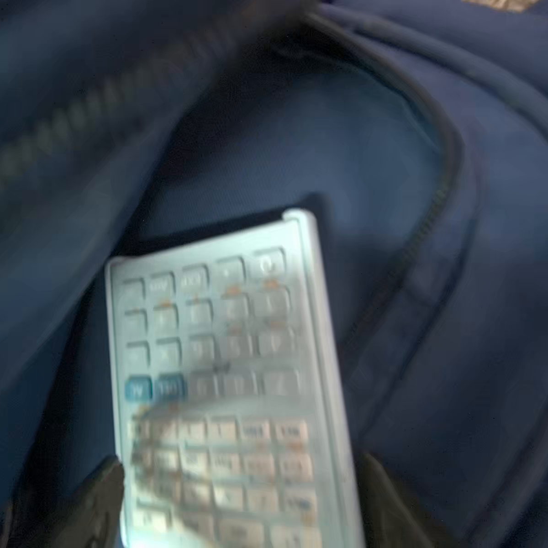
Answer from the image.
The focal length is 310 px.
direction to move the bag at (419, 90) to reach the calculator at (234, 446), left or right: left
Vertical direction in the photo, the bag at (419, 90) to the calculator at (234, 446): down.
